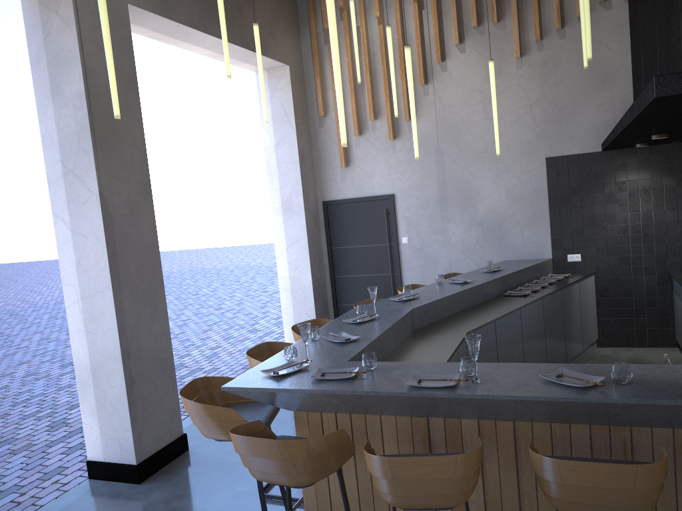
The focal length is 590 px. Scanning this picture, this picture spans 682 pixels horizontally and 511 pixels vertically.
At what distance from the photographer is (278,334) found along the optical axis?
977cm

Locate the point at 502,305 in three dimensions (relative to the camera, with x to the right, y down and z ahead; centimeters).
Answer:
(151, 46, 552)

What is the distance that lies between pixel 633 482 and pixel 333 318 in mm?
6324

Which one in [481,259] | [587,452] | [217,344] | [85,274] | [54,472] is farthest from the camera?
[217,344]

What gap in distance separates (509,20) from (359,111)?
6.92 feet

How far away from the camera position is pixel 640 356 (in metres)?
6.51

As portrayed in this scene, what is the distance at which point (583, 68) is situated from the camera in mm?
6722

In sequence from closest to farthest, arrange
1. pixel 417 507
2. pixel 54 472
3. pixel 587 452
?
pixel 417 507 < pixel 587 452 < pixel 54 472

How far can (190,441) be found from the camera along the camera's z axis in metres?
5.39

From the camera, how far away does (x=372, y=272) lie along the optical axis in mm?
7954

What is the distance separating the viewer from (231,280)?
1808cm

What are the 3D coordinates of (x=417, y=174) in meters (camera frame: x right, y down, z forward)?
(0.99, -1.04, 7.57)

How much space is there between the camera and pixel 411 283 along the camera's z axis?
778 cm

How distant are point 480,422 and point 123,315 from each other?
9.60ft

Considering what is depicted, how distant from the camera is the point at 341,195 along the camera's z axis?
7990mm

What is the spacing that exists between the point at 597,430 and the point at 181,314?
1105cm

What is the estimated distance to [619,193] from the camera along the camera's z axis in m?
6.73

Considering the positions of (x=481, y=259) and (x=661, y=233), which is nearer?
(x=661, y=233)

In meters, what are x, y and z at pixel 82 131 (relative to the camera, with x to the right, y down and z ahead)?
(-1.93, -0.93, 4.41)

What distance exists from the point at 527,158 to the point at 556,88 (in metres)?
0.86

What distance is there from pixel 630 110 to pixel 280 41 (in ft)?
17.0

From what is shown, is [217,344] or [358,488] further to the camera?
[217,344]

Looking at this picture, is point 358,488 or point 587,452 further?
point 358,488
